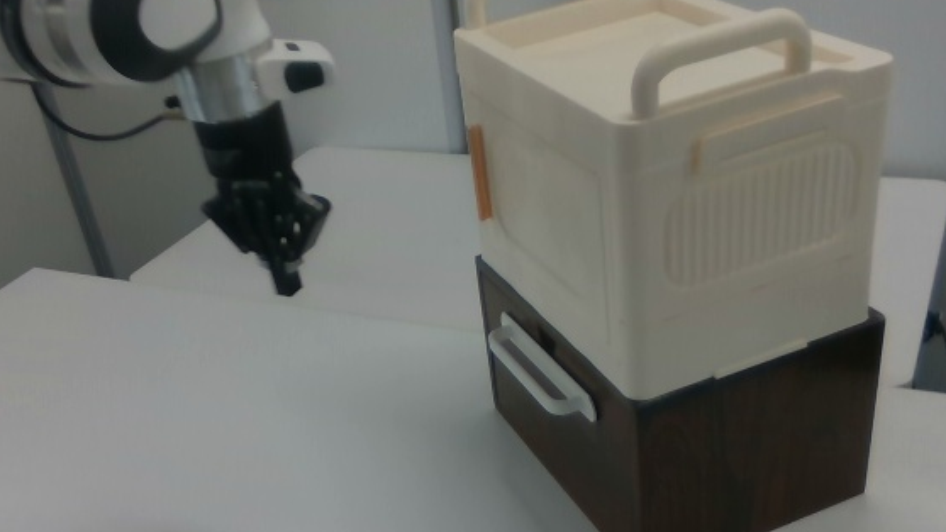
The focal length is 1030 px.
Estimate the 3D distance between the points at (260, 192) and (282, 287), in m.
0.10
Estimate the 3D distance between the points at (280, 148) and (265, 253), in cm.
10.8
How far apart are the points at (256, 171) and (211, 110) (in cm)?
6.3
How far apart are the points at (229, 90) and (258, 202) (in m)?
0.11
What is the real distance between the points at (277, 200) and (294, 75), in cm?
11.0
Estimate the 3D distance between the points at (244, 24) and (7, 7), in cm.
17.1
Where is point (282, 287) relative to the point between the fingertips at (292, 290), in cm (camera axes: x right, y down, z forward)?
-0.8, -0.2, -1.0
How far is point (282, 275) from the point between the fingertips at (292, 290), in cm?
2.6
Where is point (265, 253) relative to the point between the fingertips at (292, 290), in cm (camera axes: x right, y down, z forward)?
-2.0, -3.1, -3.0
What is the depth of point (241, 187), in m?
0.90
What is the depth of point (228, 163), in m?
0.85
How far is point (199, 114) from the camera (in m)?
0.83
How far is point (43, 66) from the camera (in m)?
0.75
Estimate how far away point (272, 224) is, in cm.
90.0
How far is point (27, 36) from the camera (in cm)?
73.5
